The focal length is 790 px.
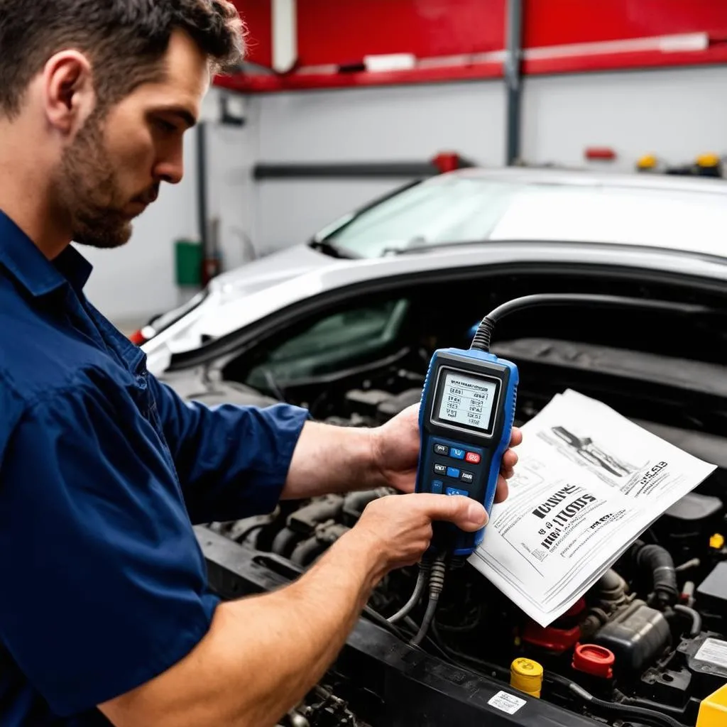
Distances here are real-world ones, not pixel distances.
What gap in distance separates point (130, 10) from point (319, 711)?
78 centimetres

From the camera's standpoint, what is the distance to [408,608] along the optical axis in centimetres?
97

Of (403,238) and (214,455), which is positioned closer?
(214,455)

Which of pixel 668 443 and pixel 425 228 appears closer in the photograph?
pixel 668 443

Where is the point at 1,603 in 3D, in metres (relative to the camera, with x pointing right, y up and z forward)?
(-0.30, -0.20, 0.66)

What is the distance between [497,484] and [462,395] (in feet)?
0.42

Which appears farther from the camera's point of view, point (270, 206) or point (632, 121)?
point (270, 206)

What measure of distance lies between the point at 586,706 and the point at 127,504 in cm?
60

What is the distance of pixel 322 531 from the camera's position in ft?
4.03

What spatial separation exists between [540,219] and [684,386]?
1.70 feet

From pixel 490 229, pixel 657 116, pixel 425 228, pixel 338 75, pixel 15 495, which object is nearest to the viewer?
pixel 15 495

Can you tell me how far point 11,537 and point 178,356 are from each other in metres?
1.11

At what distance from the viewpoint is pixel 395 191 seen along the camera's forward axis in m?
2.42

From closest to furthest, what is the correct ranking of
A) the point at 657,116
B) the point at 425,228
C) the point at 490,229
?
1. the point at 490,229
2. the point at 425,228
3. the point at 657,116

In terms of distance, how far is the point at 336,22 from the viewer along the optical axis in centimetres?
511

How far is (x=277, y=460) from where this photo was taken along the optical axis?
114cm

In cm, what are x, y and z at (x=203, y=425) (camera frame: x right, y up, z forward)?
(-23, -9, 114)

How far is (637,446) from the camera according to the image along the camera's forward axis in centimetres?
122

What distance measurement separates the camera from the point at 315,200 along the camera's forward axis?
5422 millimetres

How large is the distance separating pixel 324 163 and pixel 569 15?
5.88ft

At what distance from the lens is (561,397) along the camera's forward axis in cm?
134

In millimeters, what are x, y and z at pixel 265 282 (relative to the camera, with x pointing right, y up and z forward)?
(-245, 202, 1979)

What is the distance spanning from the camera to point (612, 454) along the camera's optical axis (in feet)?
3.94
